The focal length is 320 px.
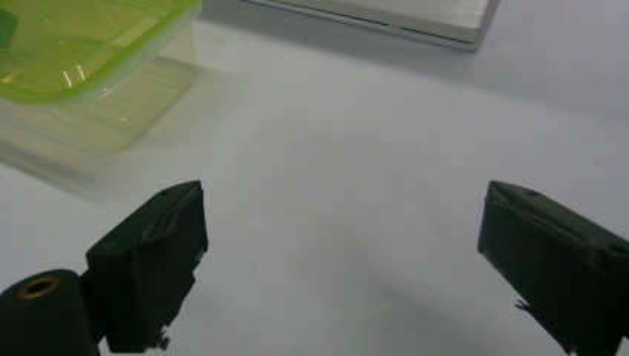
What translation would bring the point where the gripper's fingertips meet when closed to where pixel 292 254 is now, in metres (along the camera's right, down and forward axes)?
(-0.018, 0.028, 0.032)

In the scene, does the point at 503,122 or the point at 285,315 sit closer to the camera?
the point at 285,315

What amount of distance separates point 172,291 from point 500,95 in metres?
0.204

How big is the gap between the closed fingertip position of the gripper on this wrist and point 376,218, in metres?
0.047

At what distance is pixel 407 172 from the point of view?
0.544 feet

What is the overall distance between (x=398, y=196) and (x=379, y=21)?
0.143 metres

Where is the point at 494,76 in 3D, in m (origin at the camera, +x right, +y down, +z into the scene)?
(0.115, -0.065, 0.204)

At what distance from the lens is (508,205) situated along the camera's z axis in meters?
0.081

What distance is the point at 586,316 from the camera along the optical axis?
0.061 m

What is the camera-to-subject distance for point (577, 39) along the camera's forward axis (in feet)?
0.728

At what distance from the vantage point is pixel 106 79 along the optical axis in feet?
0.458

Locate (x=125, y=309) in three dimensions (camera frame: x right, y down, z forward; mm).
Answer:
(-36, 25, 62)

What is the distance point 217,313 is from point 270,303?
2.2 centimetres

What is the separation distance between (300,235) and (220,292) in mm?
42

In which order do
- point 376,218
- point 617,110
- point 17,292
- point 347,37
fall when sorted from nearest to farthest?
point 17,292
point 376,218
point 617,110
point 347,37

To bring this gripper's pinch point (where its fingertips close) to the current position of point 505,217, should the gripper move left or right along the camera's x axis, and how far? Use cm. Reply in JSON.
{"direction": "right", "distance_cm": 4.0}

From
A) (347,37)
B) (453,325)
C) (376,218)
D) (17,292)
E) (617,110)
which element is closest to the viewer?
(17,292)

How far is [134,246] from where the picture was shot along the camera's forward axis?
61 mm

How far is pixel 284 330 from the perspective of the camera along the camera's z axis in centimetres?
12.7

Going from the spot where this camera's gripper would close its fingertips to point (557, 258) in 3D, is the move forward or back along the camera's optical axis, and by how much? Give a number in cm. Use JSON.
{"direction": "back", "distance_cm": 4.6}

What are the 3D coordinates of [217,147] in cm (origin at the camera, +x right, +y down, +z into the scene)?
(-5.4, -1.7, 18.1)

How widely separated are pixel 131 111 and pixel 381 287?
0.171m

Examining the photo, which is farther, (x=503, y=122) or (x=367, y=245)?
(x=503, y=122)

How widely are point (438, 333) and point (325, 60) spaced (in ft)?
0.575

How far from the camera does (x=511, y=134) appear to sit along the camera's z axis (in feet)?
0.581

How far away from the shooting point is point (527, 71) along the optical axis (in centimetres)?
20.6

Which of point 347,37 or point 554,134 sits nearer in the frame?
point 554,134
